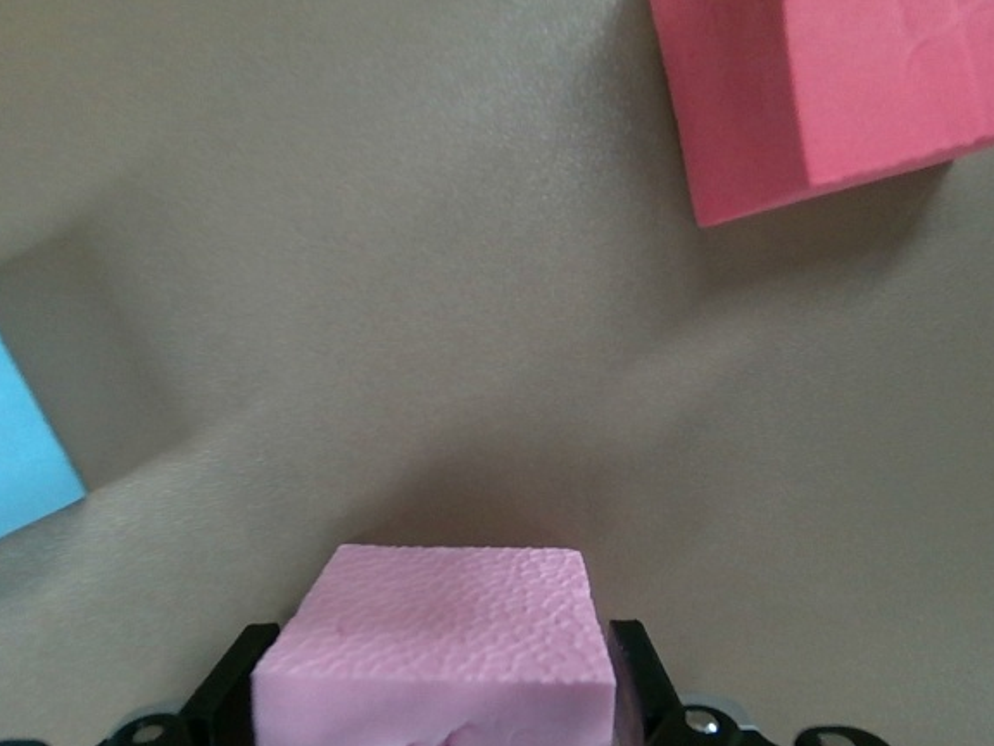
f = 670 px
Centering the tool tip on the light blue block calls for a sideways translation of 10 cm left.
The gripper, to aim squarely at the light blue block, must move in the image up.
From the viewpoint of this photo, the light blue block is 15 cm away.
